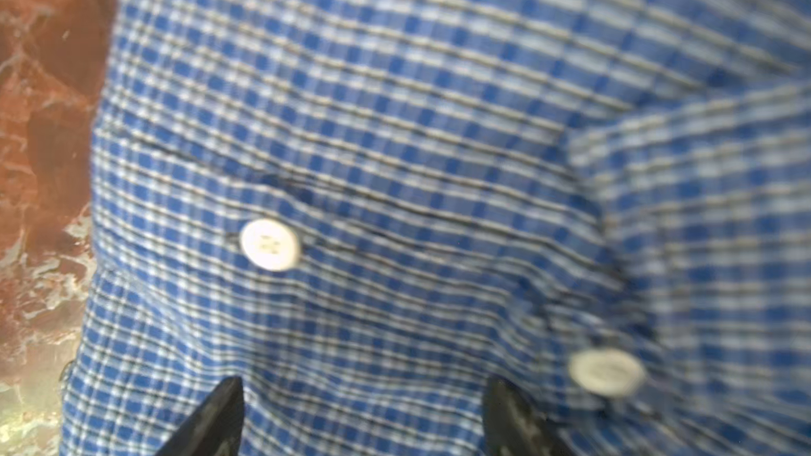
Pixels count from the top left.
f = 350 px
the shirt at (414,67) distance (gripper tips) (millimetres) = 79
